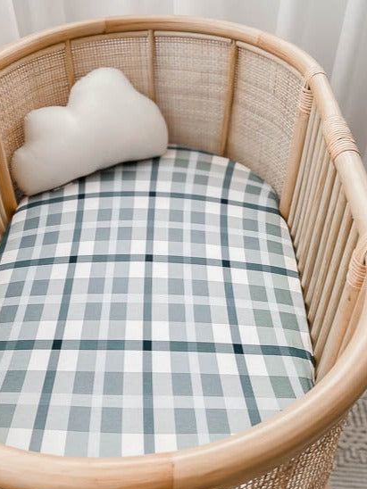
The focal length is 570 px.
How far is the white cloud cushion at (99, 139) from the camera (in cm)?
125.3
